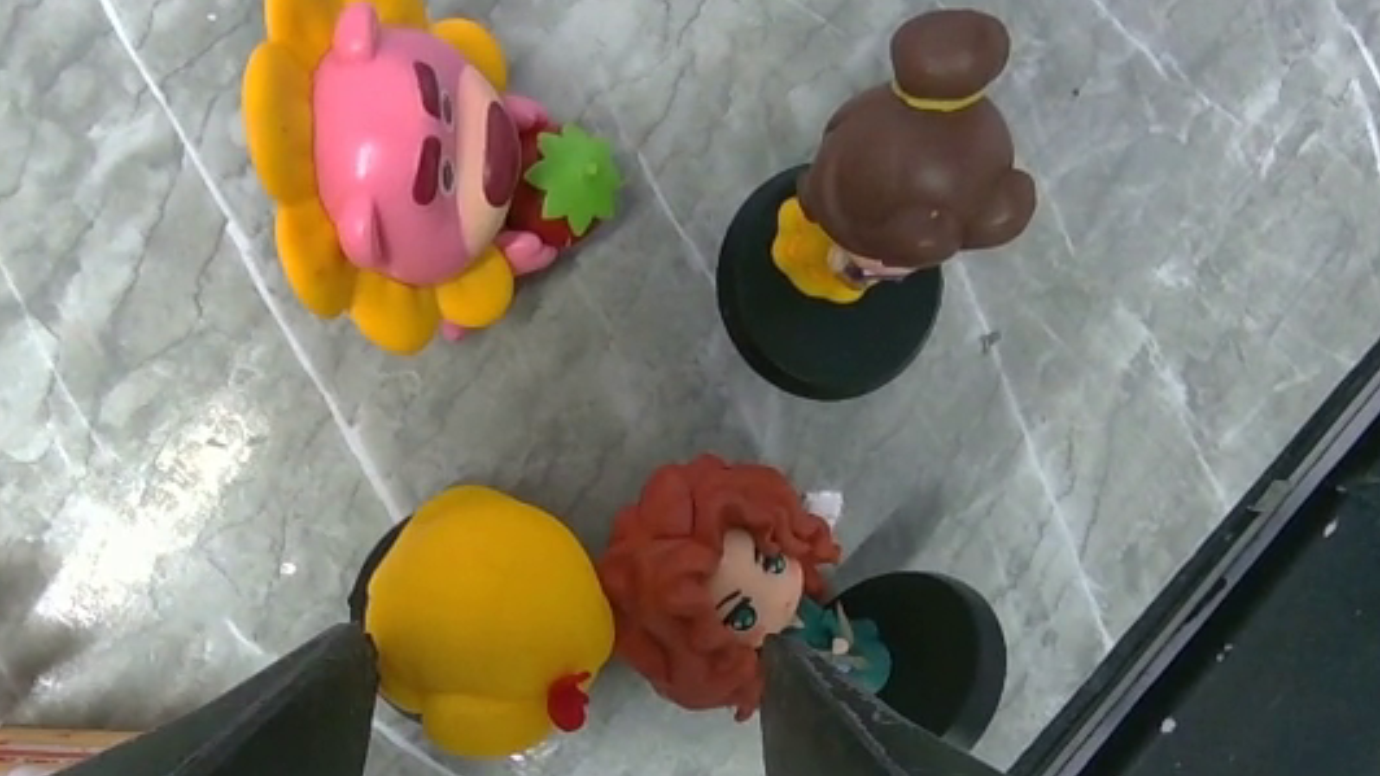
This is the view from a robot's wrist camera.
Give your best guess for how wide the yellow-haired doll near (481, 618) is. Answer in centimeters. Answer in JSON.

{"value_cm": 3.7}

Give the depth of the brown-haired doll near (896, 190) relative to the camera. Answer in centimeters. Answer in JSON.

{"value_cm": 15.1}

Which is nearer in depth, the yellow-haired doll near (481, 618) or the red-haired doll near (719, 585)? Answer in JSON.

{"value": "yellow-haired doll"}

Distance of the pink flower-faced toy near (398, 151) from the lens? Answer in centimeters. Answer in JSON.

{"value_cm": 13.9}

